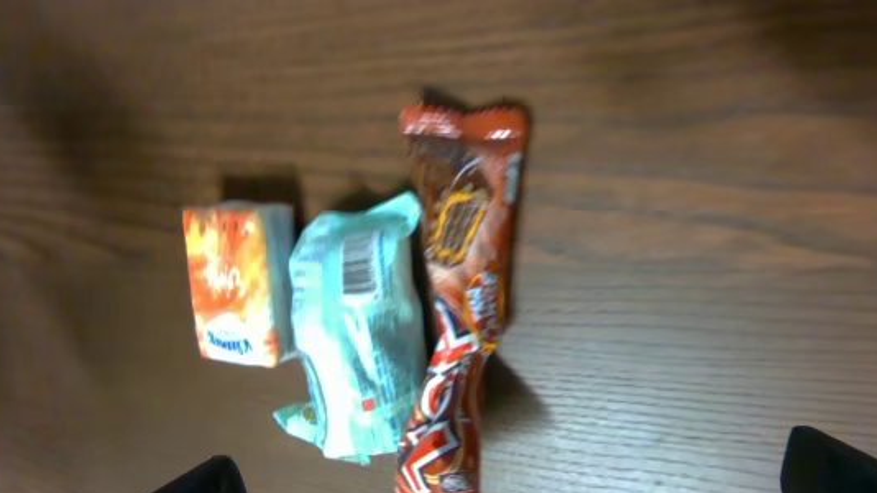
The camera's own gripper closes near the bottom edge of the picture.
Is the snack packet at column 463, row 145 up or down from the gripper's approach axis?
You'd move up.
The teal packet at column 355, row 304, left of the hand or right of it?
Left, I think.
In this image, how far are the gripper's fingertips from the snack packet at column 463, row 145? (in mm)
The snack packet at column 463, row 145 is 146 mm away.
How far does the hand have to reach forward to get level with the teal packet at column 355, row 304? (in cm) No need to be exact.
Around 12 cm forward.
